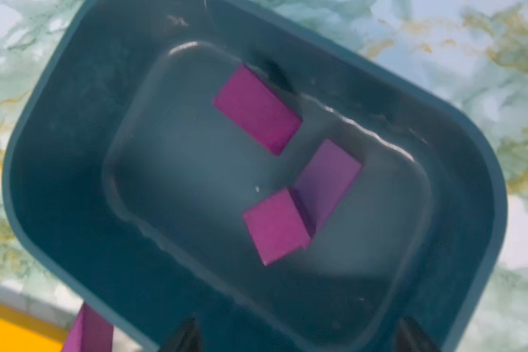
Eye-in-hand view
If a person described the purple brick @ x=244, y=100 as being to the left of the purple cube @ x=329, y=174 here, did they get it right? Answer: yes
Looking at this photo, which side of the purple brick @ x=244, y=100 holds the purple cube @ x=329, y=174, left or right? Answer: right
